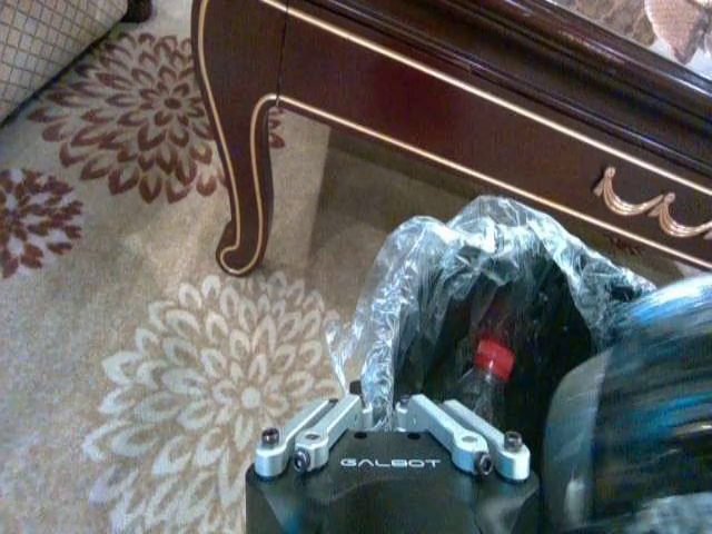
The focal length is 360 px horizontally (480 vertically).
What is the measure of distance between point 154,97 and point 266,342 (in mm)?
627

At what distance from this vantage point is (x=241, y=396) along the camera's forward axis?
60.4 centimetres

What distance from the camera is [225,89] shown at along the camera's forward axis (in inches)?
20.35

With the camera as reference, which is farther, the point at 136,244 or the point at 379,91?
the point at 136,244

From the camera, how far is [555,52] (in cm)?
44.6

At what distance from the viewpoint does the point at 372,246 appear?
887 millimetres

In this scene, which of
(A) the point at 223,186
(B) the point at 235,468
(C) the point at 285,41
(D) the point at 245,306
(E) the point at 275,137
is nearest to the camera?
(C) the point at 285,41

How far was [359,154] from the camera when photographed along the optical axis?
1.07 metres

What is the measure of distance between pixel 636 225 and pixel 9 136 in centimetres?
120.2

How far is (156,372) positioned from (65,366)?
127 millimetres

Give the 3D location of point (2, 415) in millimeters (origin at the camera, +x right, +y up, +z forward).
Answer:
(-496, -155, 499)

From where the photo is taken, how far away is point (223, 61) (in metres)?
0.50

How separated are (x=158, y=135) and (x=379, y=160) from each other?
58.9 cm

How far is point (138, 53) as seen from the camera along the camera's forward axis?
100.9cm

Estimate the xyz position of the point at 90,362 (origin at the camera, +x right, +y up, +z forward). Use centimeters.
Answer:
(-42.6, -11.3, 56.5)

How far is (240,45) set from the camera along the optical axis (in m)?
0.48

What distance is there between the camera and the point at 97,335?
58.9 cm

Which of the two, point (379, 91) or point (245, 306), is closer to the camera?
point (379, 91)

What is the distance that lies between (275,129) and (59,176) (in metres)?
0.49

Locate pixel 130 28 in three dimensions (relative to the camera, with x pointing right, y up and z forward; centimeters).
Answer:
(-68.1, 53.0, 106.5)

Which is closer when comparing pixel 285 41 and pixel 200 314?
pixel 285 41

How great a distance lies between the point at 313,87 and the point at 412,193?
1.912 feet

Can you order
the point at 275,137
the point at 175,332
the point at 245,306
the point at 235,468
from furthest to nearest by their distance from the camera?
the point at 275,137
the point at 245,306
the point at 175,332
the point at 235,468
